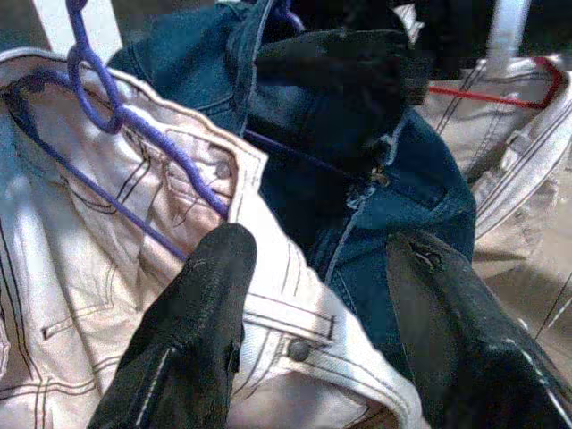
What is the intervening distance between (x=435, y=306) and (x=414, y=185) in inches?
7.66

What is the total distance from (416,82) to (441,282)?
11.5 centimetres

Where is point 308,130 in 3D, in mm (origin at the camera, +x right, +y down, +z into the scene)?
(13, -57, 249)

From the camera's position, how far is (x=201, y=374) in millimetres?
63

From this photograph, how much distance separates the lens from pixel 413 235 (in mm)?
94

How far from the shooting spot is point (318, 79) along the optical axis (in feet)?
0.569

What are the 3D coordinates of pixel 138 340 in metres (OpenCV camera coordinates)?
(-0.027, 0.022, 0.064)

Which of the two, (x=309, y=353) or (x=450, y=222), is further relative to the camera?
(x=450, y=222)

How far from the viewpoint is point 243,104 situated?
22.7 cm

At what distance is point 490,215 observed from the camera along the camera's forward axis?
452 millimetres

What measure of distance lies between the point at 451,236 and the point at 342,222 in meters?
0.081

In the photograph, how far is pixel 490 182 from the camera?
0.453m

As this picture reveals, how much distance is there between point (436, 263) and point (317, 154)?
0.181 metres

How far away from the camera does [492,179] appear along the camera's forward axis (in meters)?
0.453

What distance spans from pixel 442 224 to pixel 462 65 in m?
0.125

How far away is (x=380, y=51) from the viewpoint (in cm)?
15.7

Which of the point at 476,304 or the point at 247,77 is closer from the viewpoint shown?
the point at 476,304

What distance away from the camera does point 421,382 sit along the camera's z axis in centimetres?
7.8

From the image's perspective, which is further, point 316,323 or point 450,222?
point 450,222

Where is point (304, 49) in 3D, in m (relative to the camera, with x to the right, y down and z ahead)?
(0.007, -0.079, 0.174)

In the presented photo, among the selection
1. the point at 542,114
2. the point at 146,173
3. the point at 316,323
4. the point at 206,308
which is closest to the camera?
the point at 206,308

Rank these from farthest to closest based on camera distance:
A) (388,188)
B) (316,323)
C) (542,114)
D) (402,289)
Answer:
1. (542,114)
2. (388,188)
3. (316,323)
4. (402,289)

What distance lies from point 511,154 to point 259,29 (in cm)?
36.7
